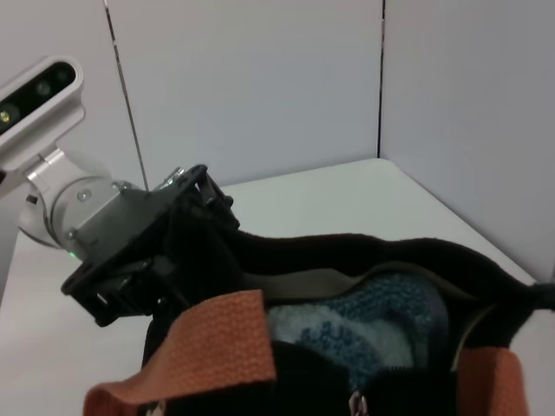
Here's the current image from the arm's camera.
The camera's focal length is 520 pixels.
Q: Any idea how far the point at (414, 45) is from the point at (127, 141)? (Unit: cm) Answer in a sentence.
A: The distance separating the point at (414, 45) and the point at (127, 141) is roughly 44.0 centimeters.
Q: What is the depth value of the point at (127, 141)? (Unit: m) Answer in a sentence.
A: The camera sees the point at (127, 141) at a depth of 0.790 meters.
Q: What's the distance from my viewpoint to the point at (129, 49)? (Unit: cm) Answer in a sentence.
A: From the lens, the point at (129, 49) is about 72.9 centimeters away.
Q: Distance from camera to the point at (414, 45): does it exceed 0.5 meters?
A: Yes
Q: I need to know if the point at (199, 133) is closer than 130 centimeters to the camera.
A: Yes
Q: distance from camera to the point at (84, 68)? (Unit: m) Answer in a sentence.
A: In this image, the depth of the point at (84, 68) is roughly 0.723 meters.
